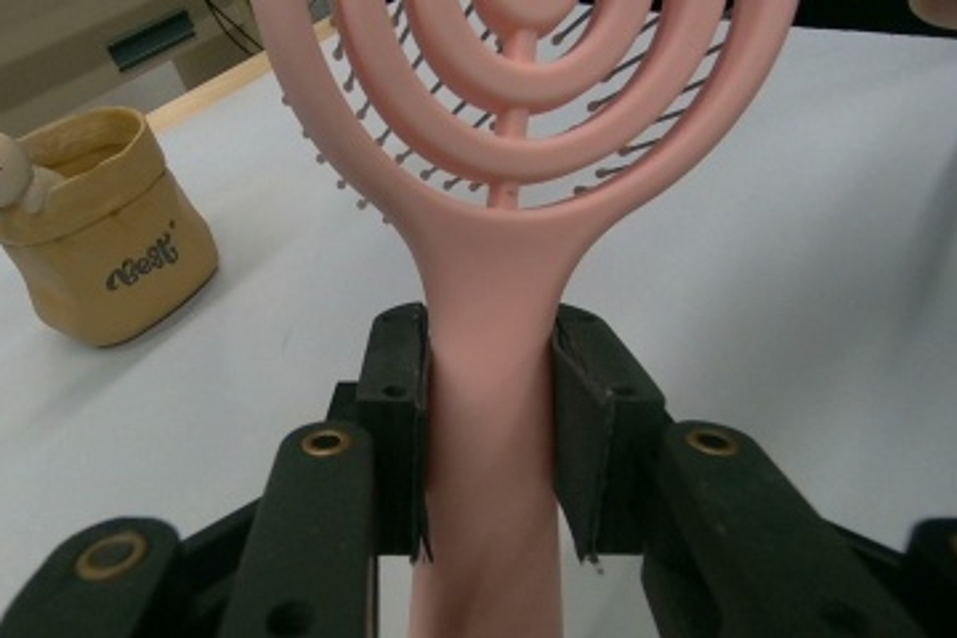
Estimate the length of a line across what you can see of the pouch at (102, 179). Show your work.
Physical size ≈ 7.8 cm
Endpoints: (13, 263), (153, 132)
Size in the image = √((153 - 13)² + (263 - 132)²) = 192 px
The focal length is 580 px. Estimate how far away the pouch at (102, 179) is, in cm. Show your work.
Distance from the camera = focal length · physical size / size in the image = 580 · 7.8 / 192 = 23.6 cm
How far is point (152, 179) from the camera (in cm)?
24.4
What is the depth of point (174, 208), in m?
0.26
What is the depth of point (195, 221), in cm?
27.2
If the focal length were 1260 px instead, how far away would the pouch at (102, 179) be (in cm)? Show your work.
Distance from the camera = focal length · physical size / size in the image = 1260 · 7.8 / 192 = 51.2 cm
